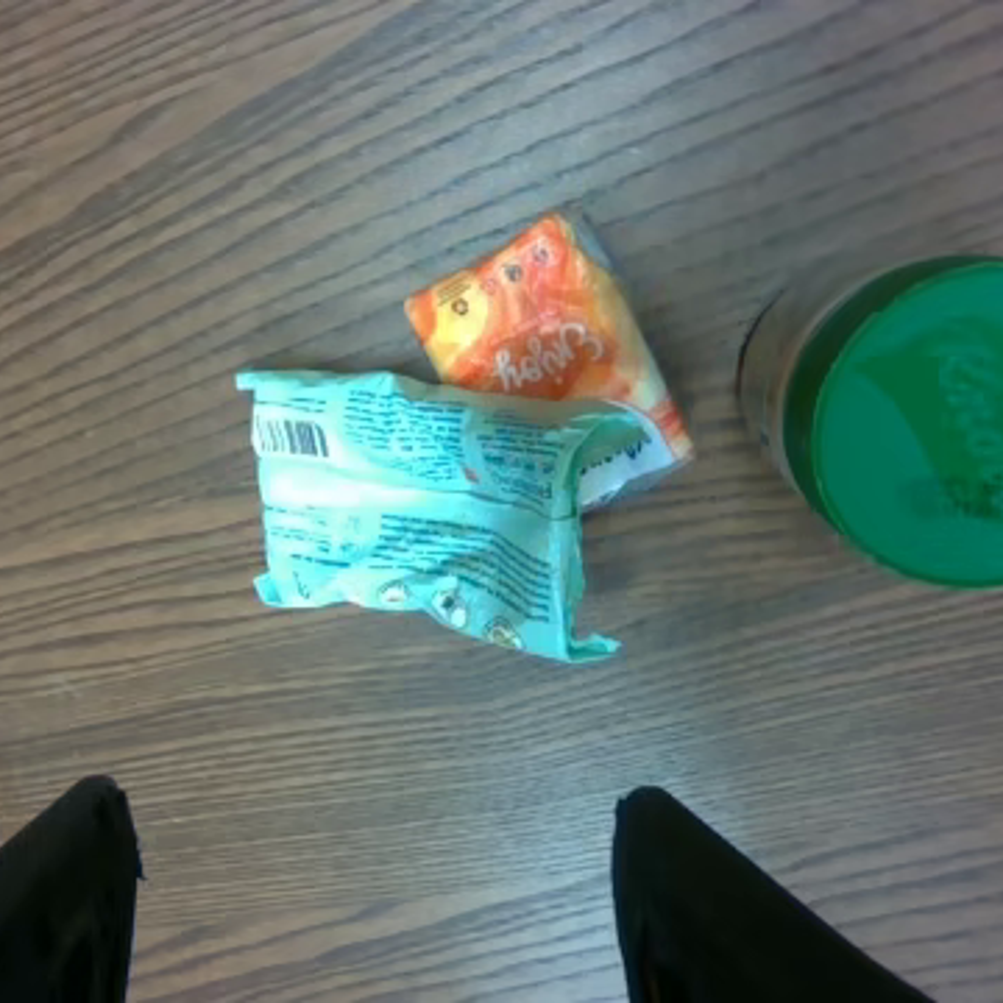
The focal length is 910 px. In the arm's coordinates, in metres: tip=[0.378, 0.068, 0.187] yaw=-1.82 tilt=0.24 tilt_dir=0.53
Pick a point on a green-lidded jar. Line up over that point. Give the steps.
Green-lidded jar: pixel (957, 388)
Going straight down, the gripper lands at: (495, 486)
Offset right in the image ≈ 0.091 m
Offset up in the image ≈ 0.035 m
Image right, in the arm's axes = (cos(yaw), sin(yaw)) = (cos(-1.82), sin(-1.82)) = (-0.247, -0.969)
Image up, in the arm's axes = (-sin(yaw), cos(yaw)) = (0.969, -0.247)
Move = offset right × image right + offset up × image up = 0.091 × (-0.247, -0.969) + 0.035 × (0.969, -0.247) = (0.011, -0.097) m
Goal = tip + move = (0.378, 0.068) + (0.011, -0.097) = (0.389, -0.029) m
Length of the move = √(0.011² + (-0.097)²) = 0.098 m
Lined up before the move (within 0.02 m)? 0.098 ≥ 0.02, so no
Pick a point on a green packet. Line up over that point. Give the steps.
Green packet: pixel (413, 472)
Going straight down, the gripper lands at: (495, 486)
Offset right in the image ≈ -0.024 m
Offset up in the image ≈ 0.000 m
Image right, in the arm's axes = (cos(yaw), sin(yaw)) = (cos(-1.82), sin(-1.82)) = (-0.247, -0.969)
Image up, in the arm's axes = (-sin(yaw), cos(yaw)) = (0.969, -0.247)
Move = offset right × image right + offset up × image up = -0.024 × (-0.247, -0.969) + 0.000 × (0.969, -0.247) = (0.006, 0.023) m
Goal = tip + move = (0.378, 0.068) + (0.006, 0.023) = (0.384, 0.091) m
Length of the move = √(0.006² + 0.023²) = 0.024 m
Lined up before the move (within 0.02 m)? 0.024 ≥ 0.02, so no
